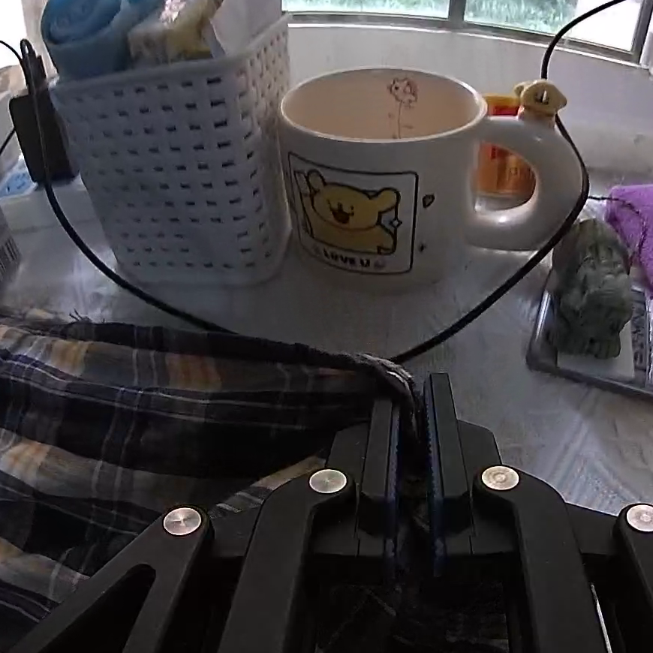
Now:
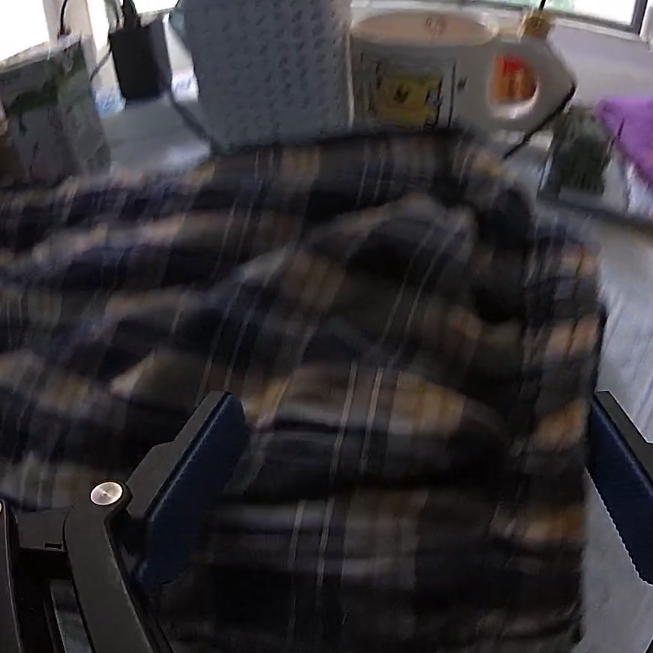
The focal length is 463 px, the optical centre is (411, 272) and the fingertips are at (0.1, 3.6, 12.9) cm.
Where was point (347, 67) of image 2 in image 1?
[276, 162]
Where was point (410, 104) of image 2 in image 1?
[356, 224]
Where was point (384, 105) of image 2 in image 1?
[322, 222]
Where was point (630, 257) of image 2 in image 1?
[642, 449]
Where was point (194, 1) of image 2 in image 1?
[64, 85]
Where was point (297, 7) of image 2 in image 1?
[191, 91]
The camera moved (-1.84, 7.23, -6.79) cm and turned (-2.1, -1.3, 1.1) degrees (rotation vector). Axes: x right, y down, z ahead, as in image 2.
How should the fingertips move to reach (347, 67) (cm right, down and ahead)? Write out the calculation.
In image 1: (276, 162)
Lens distortion: too large to triangulate
Estimated depth: about 25.5 cm
Right of the camera: about -3.8 cm
Down from the camera: about -12.2 cm
Offset = (right, down, depth) - fingertips = (-3.8, -12.2, 25.5) - (0.1, 3.6, 12.9) = (-3.9, -15.8, 12.6) cm
Would the fingertips close on that exact spot? no
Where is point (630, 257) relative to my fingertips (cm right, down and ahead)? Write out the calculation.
In image 1: (642, 449)
Lens distortion: too large to triangulate
Estimated depth: about 22.4 cm
Right of the camera: about 11.5 cm
Down from the camera: about -0.8 cm
Offset = (right, down, depth) - fingertips = (11.5, -0.8, 22.4) - (0.1, 3.6, 12.9) = (11.4, -4.4, 9.5) cm
Would the fingertips close on that exact spot? no
